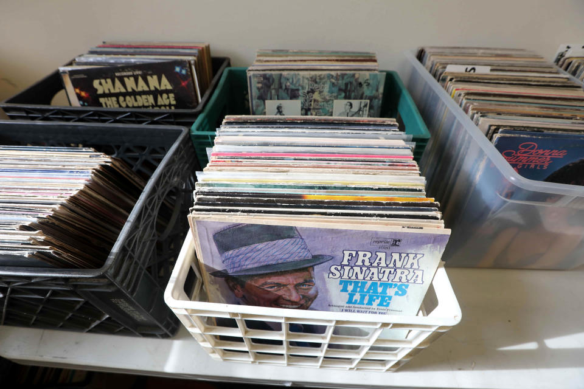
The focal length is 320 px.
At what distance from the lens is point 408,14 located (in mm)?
818

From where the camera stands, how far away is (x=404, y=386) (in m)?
0.60

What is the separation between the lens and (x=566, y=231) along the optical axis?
60 cm

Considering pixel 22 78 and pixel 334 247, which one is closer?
pixel 334 247

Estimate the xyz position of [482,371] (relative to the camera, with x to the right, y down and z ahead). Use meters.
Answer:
(0.37, 0.34, 0.61)

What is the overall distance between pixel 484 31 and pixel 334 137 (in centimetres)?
61

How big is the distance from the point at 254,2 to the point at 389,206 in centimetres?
67

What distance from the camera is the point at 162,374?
2.04 ft

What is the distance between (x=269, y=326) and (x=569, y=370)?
580 mm

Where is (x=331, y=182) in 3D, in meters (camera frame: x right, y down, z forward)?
(0.06, -0.02, 0.48)

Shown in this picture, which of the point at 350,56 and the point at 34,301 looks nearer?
the point at 34,301

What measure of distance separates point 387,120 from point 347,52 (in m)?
0.29

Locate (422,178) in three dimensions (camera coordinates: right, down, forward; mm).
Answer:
(200, -25, 485)

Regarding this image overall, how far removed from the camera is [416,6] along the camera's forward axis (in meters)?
0.80

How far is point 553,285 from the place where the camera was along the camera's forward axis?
734 mm

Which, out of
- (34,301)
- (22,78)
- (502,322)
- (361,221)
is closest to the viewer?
(361,221)

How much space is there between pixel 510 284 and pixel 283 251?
23.2 inches

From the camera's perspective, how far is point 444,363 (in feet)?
2.03

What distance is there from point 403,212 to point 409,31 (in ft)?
2.08

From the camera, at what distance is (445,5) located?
31.6 inches

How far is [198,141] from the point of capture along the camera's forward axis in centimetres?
67

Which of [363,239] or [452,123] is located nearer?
[363,239]

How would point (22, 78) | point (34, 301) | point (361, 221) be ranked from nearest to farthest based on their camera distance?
point (361, 221)
point (34, 301)
point (22, 78)
